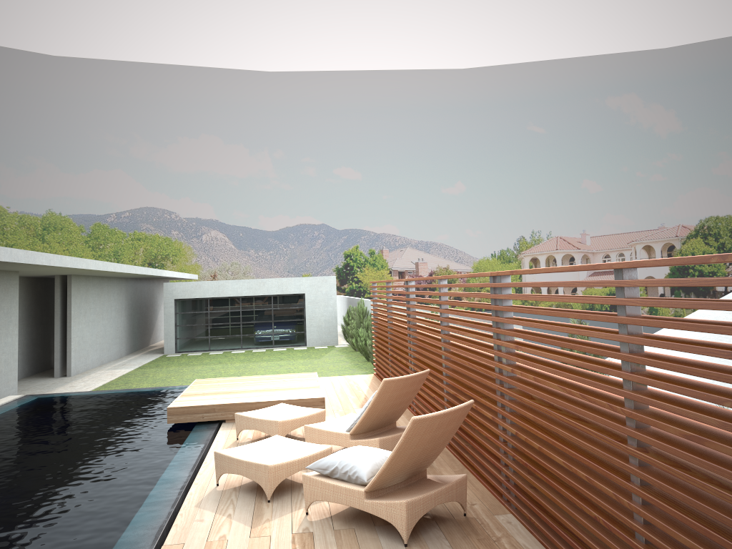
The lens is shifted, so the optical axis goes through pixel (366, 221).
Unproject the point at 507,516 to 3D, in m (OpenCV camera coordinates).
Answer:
(1.00, 2.10, 4.49)

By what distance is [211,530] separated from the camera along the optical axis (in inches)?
176

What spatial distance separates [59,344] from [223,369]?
15.9 feet

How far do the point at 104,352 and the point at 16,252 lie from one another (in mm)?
11381

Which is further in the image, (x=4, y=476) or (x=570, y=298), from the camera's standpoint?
(x=4, y=476)

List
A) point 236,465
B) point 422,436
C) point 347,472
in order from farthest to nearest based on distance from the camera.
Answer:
point 236,465 → point 347,472 → point 422,436

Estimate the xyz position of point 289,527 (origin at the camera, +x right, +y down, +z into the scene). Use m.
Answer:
(-0.54, 2.16, 4.45)

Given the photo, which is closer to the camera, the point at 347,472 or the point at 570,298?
the point at 570,298

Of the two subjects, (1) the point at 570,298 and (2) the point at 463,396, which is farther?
(2) the point at 463,396

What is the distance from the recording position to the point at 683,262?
8.14 ft

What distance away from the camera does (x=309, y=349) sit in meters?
24.3

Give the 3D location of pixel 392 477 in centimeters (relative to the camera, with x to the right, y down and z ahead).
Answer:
(18, 176, 436)

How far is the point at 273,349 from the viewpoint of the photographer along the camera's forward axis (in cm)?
2498

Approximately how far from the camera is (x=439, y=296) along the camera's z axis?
6.64 m

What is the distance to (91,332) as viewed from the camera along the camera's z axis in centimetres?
2047

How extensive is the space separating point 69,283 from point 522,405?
17.4 m

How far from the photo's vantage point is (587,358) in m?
3.49

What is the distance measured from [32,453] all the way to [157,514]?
116 inches

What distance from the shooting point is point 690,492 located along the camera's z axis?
2.54m

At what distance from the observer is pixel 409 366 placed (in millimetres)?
8244

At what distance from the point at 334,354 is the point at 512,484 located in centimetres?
1768

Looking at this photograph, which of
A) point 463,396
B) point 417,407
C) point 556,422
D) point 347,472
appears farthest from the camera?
point 417,407

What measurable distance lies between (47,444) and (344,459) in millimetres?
4522
